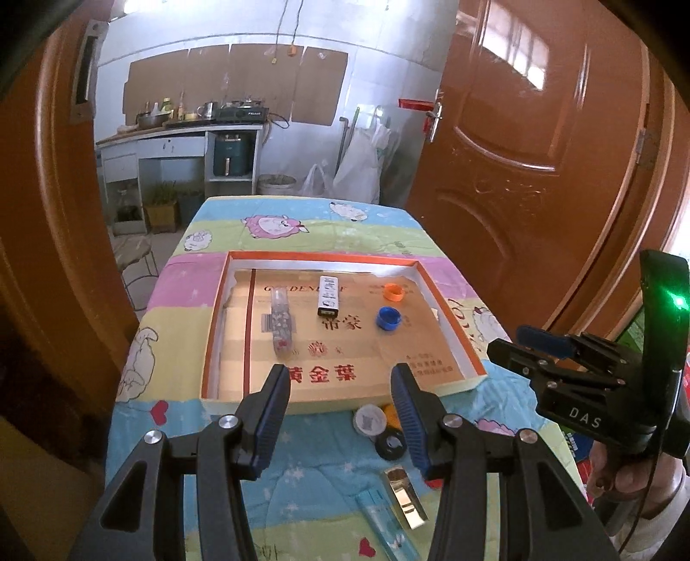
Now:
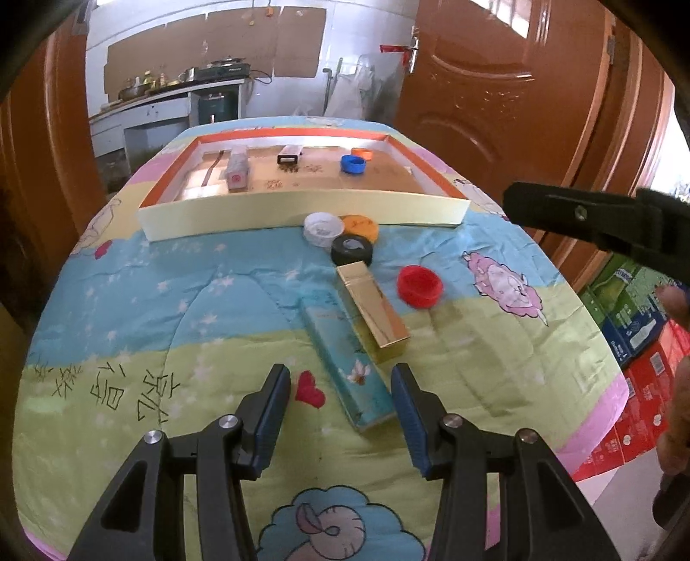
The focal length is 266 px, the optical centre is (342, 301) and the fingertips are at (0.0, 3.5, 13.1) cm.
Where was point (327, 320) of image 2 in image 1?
[378, 512]
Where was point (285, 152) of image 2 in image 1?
[325, 301]
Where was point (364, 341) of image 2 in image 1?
[401, 521]
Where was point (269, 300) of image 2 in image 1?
[334, 490]
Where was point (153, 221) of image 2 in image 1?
[214, 406]
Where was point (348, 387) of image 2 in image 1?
[392, 550]
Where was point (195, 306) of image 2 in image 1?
[277, 494]
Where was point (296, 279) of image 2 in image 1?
[352, 471]
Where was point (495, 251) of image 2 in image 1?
[499, 410]
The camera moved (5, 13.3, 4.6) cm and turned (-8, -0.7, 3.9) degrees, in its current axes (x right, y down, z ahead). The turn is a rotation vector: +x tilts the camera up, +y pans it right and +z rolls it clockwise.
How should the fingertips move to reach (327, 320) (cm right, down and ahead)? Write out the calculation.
Match in image 1: (378, 512)
Lens distortion: too large to triangulate
Depth by eye ≈ 14.3 cm
Right of the camera = (x − centre x) × depth ÷ focal length = (327 − 342) × 14.3 ÷ 266 = -0.8 cm
Down from the camera = (y − centre y) × depth ÷ focal length = (320 − 301) × 14.3 ÷ 266 = 1.0 cm
From the fingertips = (right, down, depth) − fingertips = (-0.8, 1.0, 14.3) − (0.0, 3.5, 13.1) = (-0.8, -2.5, 1.2) cm
Would the fingertips close on that exact spot? no
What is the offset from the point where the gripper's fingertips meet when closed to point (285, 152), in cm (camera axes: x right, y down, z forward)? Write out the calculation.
Match in image 1: (325, 301)
Lens distortion: too large to triangulate
Depth by eye ≈ 27.7 cm
Right of the camera ≈ -6.9 cm
Down from the camera ≈ -17.8 cm
From the fingertips = (right, down, depth) − fingertips = (-6.9, -17.8, 27.7) − (0.0, 3.5, 13.1) = (-6.9, -21.3, 14.6) cm
Would the fingertips close on that exact spot? no
